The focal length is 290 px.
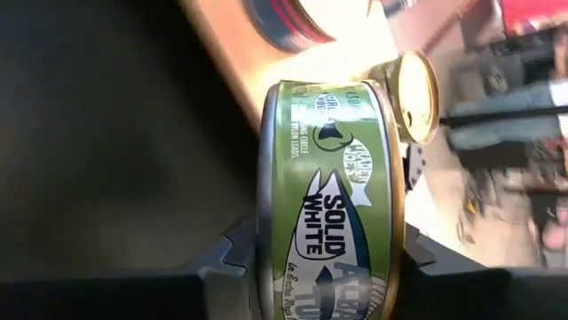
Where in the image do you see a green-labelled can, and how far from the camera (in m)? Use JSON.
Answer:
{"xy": [327, 178], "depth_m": 0.066}

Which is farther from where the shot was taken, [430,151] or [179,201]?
[430,151]

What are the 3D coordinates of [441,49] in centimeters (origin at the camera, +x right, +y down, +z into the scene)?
(144.8, -107.6, 275.0)

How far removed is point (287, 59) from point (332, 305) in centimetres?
17.9

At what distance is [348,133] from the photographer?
70 mm

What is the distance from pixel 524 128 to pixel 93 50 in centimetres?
329.5

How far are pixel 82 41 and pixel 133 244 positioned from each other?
12.1cm

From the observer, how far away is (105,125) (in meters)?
0.167

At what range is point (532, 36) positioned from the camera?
2792 millimetres

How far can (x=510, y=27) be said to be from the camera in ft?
9.630

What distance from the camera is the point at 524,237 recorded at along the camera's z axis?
428.5 cm

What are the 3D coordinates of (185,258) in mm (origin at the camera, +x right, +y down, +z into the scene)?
(-71, 66, 197)

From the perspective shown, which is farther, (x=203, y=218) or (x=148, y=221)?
(x=203, y=218)

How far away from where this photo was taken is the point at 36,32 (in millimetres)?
148

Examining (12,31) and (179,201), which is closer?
(12,31)

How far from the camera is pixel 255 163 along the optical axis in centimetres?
23.7

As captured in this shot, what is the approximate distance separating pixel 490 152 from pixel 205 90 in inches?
133.15

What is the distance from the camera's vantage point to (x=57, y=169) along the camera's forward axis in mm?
152
